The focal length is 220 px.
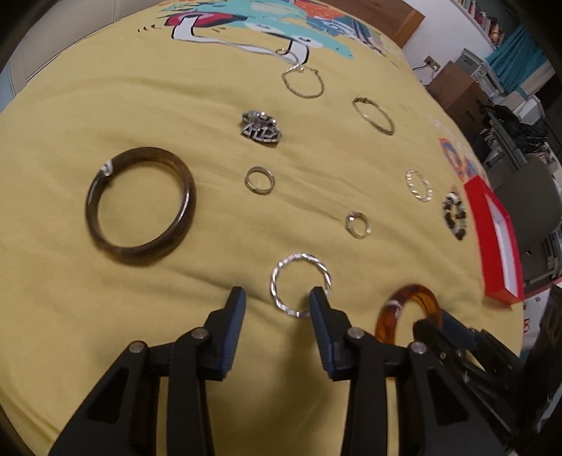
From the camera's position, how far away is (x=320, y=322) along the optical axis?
0.091 metres

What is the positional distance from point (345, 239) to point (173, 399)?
0.436 feet

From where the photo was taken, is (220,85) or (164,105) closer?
(164,105)

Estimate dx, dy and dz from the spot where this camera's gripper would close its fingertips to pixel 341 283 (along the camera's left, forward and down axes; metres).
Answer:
(-0.040, 0.000, -0.005)

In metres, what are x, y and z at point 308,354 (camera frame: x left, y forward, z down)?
(-0.018, 0.111, 0.068)

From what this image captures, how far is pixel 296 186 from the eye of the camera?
14.7 cm

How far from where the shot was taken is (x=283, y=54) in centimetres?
23.4

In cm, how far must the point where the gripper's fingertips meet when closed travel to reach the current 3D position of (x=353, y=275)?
5.1

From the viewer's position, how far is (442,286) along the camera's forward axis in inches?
6.18

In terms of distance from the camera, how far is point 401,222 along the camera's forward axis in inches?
6.52

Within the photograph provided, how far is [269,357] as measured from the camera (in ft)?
0.342

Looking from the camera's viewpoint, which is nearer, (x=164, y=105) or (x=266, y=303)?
(x=266, y=303)

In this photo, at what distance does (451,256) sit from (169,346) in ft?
0.832

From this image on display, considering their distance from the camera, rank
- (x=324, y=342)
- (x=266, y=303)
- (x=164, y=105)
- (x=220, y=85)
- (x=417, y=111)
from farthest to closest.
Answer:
(x=417, y=111), (x=220, y=85), (x=164, y=105), (x=266, y=303), (x=324, y=342)

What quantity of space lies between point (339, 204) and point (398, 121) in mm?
222

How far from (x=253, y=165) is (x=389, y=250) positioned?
11.9cm

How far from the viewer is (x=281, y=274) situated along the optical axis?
0.123 m

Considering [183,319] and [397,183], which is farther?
[397,183]

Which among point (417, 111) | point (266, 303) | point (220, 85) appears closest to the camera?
point (266, 303)

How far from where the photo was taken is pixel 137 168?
0.116 metres

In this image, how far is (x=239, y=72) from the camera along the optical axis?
0.183 meters

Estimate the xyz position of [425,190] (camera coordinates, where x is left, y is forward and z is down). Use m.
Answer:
(-0.167, 0.200, -0.053)

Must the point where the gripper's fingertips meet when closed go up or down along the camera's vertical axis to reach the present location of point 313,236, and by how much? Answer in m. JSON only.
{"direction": "up", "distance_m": 0.035}

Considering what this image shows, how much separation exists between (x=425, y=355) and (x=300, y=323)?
7.2 cm

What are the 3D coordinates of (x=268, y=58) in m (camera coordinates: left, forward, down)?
(0.013, 0.214, -0.236)

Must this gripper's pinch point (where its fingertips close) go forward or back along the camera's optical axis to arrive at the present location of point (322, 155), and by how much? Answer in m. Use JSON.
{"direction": "forward", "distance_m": 0.034}
